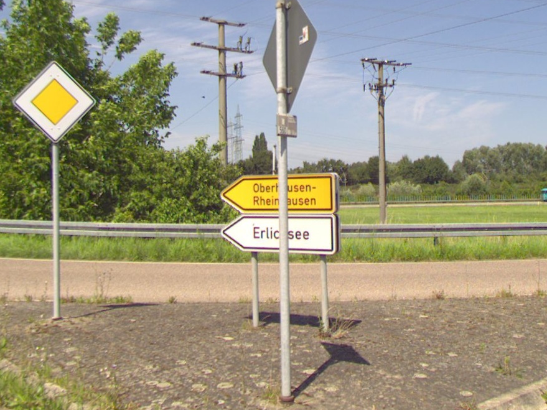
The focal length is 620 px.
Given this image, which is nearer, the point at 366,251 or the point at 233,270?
the point at 233,270

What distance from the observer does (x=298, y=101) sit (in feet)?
12.9

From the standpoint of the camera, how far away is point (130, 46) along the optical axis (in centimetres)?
2058

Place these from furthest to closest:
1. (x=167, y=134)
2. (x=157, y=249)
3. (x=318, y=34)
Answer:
(x=167, y=134), (x=157, y=249), (x=318, y=34)

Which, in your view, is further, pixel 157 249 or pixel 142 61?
pixel 142 61

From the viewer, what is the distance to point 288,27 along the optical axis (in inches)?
157

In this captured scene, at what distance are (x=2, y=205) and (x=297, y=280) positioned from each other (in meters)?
10.9

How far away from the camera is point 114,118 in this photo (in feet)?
59.8

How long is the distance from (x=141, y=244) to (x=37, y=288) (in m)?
4.51

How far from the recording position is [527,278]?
10.4 meters

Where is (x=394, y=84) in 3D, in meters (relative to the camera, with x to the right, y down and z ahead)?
(10.00, -9.62, 50.46)

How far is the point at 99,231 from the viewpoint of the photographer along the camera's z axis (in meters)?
14.5

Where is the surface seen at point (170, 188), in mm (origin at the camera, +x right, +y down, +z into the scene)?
(-2958, -470, 17829)

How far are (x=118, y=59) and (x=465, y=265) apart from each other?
13448 millimetres

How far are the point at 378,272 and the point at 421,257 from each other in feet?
9.34

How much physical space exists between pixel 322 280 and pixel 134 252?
206 inches

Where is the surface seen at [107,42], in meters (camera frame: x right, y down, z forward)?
(-5.40, -5.11, 20.09)

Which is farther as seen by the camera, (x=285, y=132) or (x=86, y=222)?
(x=86, y=222)

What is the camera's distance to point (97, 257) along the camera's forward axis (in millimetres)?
13872

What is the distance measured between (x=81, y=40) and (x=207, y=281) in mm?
13178

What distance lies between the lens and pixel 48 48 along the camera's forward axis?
17.8 metres

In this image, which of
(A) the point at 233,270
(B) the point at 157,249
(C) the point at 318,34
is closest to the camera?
(C) the point at 318,34

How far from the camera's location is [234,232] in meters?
6.33
